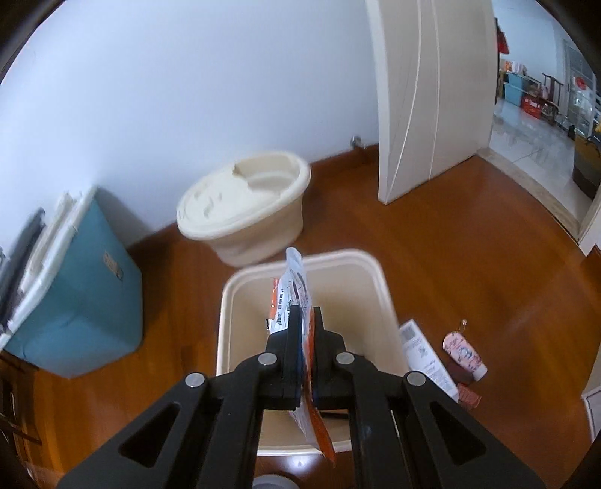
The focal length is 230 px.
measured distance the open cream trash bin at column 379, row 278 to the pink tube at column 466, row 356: 34.3cm
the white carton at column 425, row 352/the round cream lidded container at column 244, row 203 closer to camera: the white carton
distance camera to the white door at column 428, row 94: 48.0cm
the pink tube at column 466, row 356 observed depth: 37.0cm
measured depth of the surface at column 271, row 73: 51.9cm
